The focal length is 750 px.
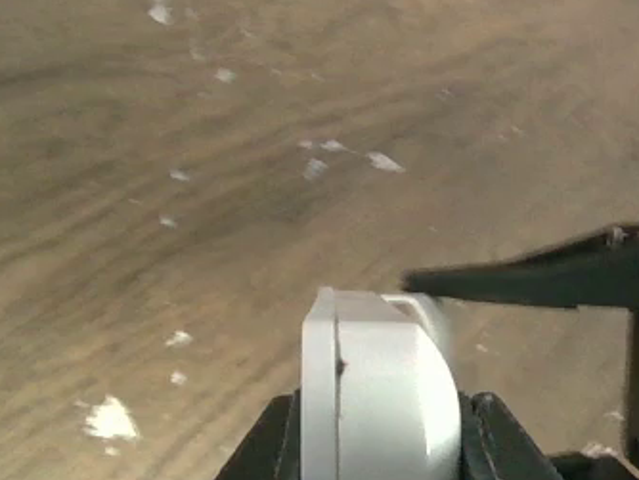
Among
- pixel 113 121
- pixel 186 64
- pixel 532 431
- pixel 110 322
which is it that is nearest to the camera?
pixel 110 322

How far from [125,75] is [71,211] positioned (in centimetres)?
7.2

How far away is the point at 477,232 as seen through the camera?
45.8 cm

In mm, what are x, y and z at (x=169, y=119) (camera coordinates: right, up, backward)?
(-71, 58, -361)

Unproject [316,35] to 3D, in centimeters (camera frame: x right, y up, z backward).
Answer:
(-0.2, 11.8, -42.6)

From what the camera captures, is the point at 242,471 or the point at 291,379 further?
the point at 291,379

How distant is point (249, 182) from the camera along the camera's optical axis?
377mm

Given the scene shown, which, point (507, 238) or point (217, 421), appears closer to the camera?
point (217, 421)

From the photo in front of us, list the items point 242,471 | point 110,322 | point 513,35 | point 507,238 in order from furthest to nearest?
point 513,35, point 507,238, point 110,322, point 242,471

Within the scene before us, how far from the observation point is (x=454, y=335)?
1.396ft

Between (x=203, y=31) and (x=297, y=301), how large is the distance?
0.478ft

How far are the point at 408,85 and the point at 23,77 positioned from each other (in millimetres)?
226

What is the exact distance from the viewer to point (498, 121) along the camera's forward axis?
1.634 feet

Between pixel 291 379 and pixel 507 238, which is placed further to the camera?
pixel 507 238

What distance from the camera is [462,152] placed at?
0.47m

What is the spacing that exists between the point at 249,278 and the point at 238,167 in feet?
0.18

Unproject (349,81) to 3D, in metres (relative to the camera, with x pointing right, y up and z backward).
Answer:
(0.017, 0.093, -0.431)

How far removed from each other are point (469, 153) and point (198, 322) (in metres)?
0.22

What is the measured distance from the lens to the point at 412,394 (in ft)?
0.28

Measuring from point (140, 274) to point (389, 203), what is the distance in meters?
0.15

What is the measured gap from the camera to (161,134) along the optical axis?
357mm

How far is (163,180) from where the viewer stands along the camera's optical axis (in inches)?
13.81

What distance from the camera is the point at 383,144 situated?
434 millimetres
